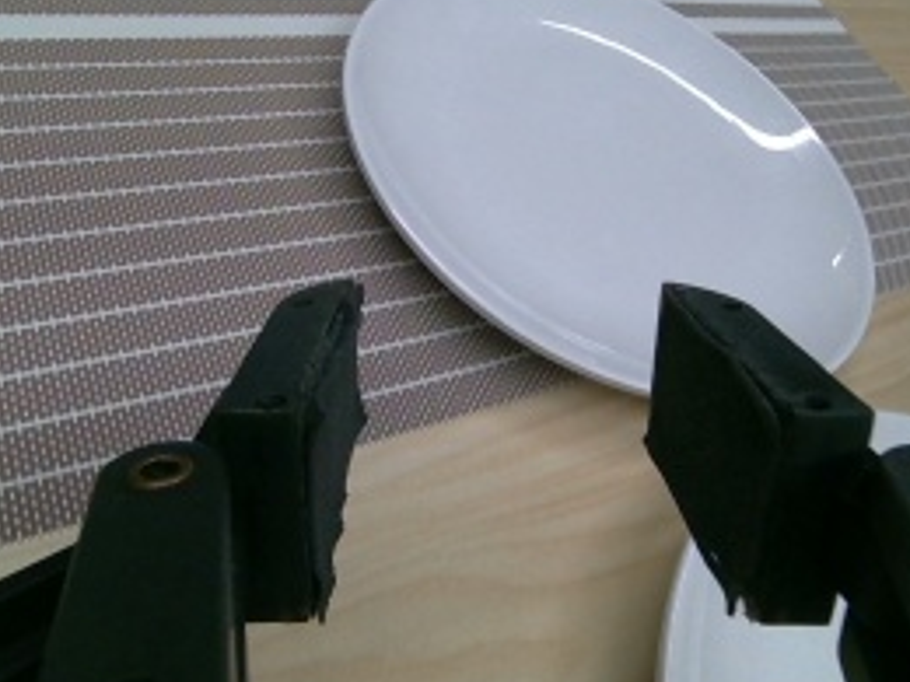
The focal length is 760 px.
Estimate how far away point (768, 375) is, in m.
0.077
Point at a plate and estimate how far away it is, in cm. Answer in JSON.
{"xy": [596, 166], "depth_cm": 27.7}
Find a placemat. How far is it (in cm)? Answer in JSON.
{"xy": [106, 26], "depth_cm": 24.1}
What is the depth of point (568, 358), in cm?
20.5
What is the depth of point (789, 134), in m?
0.313
